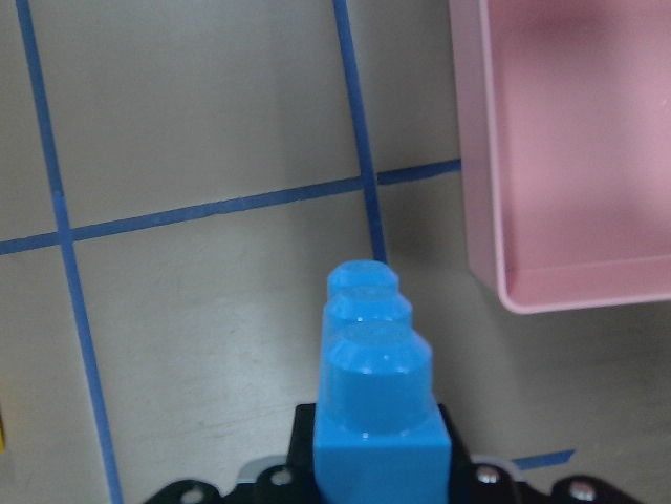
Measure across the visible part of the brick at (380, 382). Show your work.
Real size: about 3.1 cm
Edge pixels: (319, 382), (432, 382)
Size in pixels = 432 - 319 = 113 px
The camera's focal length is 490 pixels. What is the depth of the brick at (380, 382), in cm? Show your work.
Distance = focal length * real size / size in pixels = 490 * 3.1 / 113 = 13.4 cm
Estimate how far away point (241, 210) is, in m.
0.372
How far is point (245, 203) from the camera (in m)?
0.370
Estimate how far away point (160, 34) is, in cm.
36.3
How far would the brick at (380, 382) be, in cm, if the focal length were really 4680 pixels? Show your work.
Distance = focal length * real size / size in pixels = 4680 * 3.1 / 113 = 128.4 cm
